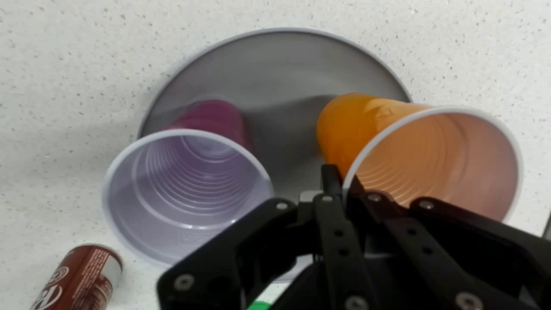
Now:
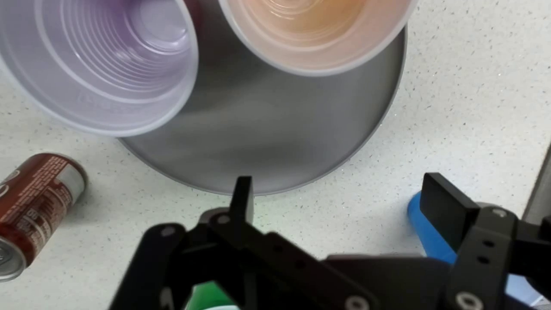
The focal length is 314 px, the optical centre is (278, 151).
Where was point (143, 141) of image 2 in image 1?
hidden
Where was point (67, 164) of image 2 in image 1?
[108, 256]
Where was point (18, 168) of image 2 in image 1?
[64, 264]
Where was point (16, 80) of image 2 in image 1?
[122, 237]
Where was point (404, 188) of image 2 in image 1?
hidden
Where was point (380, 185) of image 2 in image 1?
hidden
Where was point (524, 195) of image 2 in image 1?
hidden
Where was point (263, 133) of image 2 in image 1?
hidden
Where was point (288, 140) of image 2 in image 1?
hidden
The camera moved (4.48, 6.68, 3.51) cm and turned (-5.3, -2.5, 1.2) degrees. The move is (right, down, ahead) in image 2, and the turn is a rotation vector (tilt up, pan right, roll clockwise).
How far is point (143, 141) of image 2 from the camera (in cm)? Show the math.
In image 1: hidden, so can't triangulate
Estimated depth: about 29.5 cm
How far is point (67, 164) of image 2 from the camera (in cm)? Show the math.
In image 1: (108, 256)
Lens distortion: small
Without the rotation = (108, 256) rotated by (5.3, 2.5, -1.2) degrees = (131, 226)
Shift in x = 131 - 67 = 64 px
Pixels from centre = 131 - 278 = -147 px
Depth = (focal length * move right - pixels from centre * move ahead) / shift = (314 * 4.48 - (-147) * 3.51) / 64 = (1406.72 - (-515.97)) / 64 = 1922.69 / 64 = 30.0 cm
